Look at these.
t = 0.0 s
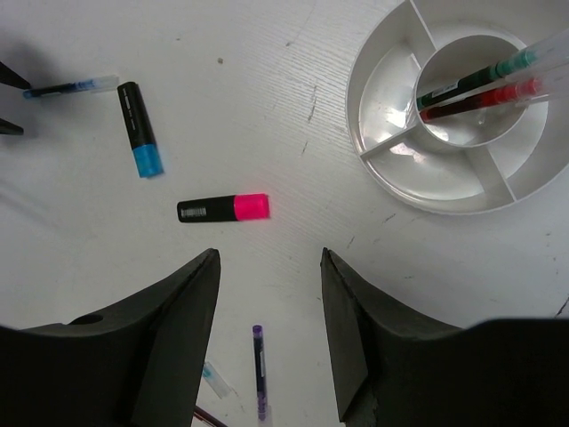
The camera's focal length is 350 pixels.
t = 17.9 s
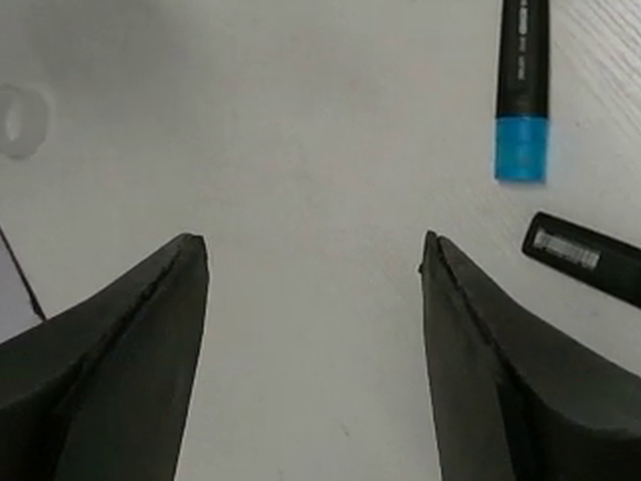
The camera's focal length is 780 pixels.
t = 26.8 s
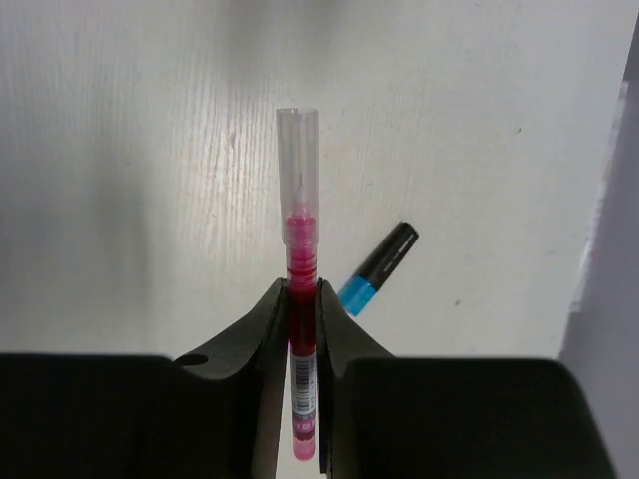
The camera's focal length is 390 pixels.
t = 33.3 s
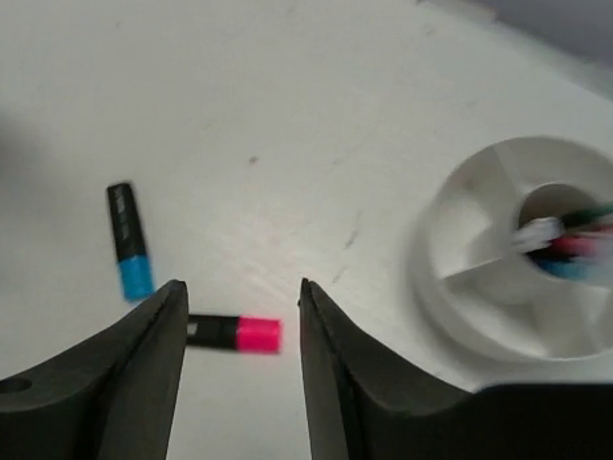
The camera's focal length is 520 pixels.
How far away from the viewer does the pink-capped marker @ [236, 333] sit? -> roughly 0.405 m
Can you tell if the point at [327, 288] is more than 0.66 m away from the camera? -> no
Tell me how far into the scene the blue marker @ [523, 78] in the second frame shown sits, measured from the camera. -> roughly 0.392 m
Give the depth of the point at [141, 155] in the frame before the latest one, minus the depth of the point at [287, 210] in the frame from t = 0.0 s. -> -0.079 m
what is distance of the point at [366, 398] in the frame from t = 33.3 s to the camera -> roughly 0.071 m
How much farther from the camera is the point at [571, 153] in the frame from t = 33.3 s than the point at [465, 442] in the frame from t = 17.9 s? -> 0.266 m
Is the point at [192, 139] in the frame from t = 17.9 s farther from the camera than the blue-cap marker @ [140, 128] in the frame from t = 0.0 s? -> yes
